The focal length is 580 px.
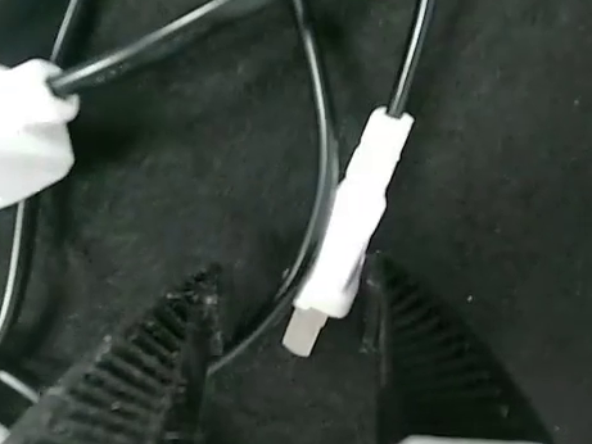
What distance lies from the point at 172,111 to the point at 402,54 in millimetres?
47

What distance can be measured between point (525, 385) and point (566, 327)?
0.69 inches

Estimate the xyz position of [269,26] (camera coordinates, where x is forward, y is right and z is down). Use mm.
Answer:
(111, -5, -38)

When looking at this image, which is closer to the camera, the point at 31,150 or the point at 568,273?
the point at 31,150

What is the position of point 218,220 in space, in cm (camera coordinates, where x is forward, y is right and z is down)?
(12.6, -1.7, 0.0)

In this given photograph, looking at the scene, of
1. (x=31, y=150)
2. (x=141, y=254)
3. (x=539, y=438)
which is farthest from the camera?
(x=141, y=254)

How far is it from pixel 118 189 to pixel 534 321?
0.324ft

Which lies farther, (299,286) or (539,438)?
(299,286)

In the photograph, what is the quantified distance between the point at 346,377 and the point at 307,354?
12 mm

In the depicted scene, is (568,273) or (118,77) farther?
(568,273)

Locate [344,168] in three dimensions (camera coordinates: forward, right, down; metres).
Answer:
(0.123, 0.010, -0.011)

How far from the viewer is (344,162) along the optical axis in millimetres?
122

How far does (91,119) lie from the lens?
11.7 centimetres

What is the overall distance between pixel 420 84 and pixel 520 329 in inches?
2.49

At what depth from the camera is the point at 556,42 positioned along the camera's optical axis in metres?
0.114

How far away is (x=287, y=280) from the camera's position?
0.431ft

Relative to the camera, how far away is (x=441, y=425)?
0.081 metres

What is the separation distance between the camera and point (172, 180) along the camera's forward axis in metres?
0.122

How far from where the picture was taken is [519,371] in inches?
5.62

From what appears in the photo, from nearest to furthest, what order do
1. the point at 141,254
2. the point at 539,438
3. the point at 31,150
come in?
1. the point at 539,438
2. the point at 31,150
3. the point at 141,254

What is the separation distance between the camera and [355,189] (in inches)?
4.77

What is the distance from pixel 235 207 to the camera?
0.125 meters

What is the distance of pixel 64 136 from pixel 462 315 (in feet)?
0.309
